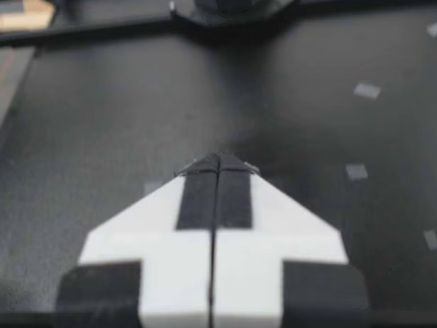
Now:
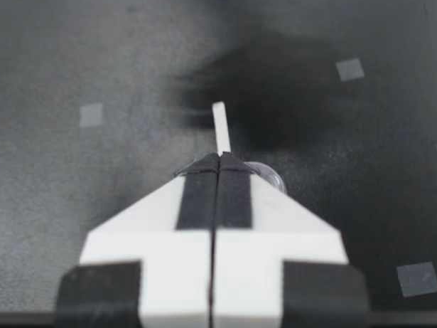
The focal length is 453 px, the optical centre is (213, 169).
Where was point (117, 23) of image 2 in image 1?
[179, 123]
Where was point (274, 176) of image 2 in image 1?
hidden
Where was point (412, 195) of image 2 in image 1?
[402, 263]
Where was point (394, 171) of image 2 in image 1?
[388, 245]
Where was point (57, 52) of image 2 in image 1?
[130, 141]
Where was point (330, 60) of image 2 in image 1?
[341, 161]
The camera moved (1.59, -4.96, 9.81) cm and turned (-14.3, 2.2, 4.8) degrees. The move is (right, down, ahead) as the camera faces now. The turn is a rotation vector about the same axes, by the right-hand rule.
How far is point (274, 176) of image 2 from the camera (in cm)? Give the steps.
Same point in image 1: hidden, so can't triangulate
Estimated depth ~ 32.3 cm
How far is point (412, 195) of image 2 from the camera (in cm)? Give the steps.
Same point in image 1: (402, 263)
Lens distortion: small
Without the rotation = (402, 263) rotated by (14.3, -2.2, -4.8) degrees = (381, 133)
Shift in y = 133 - 195 = -62 px
Pixels from centre = 133 - 169 = -36 px
Depth = (focal length * move down - pixels from centre * move ahead) / shift = (453 * (-4.96) - (-36) * 9.81) / (-62) = (-2246.88 - (-353.16)) / (-62) = -1893.72 / (-62) = 30.5 cm
